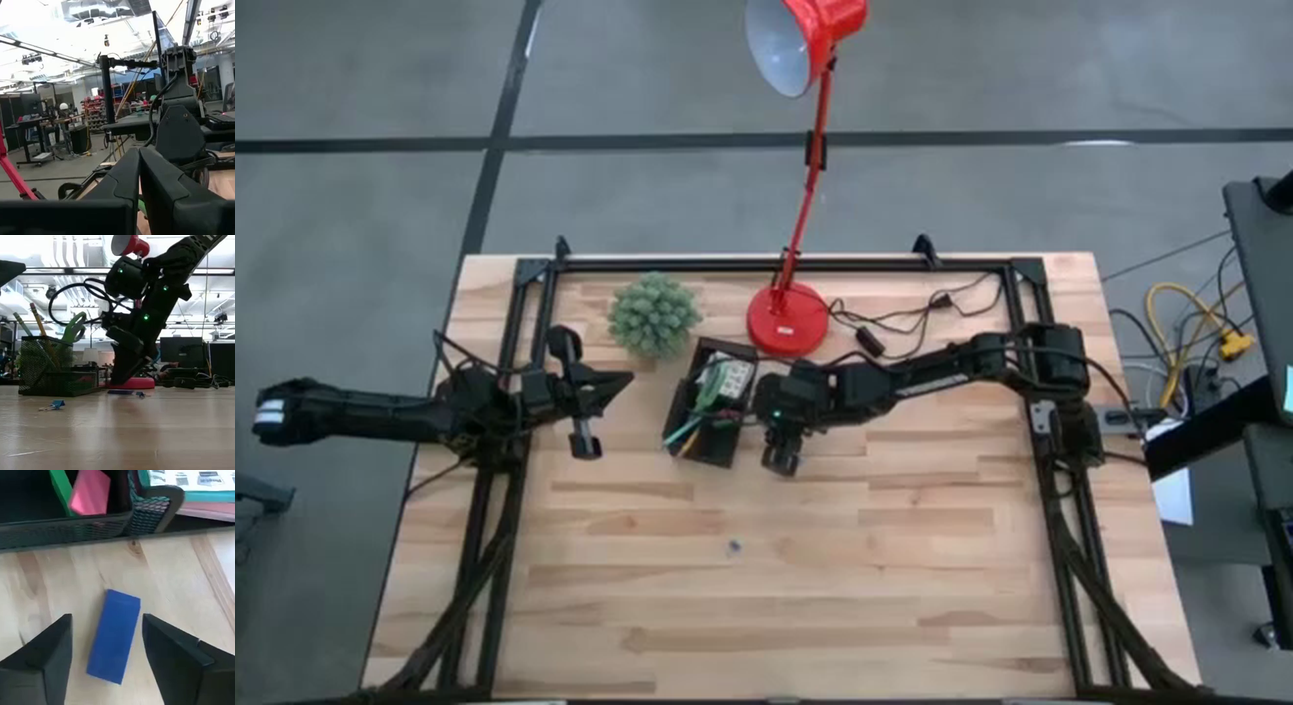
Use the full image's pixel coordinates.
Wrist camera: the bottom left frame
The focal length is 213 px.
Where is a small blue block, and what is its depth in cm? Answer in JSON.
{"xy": [114, 635], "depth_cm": 11.7}
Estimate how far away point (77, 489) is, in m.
0.110
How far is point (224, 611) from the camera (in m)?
0.127
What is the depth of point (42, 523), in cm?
9.6
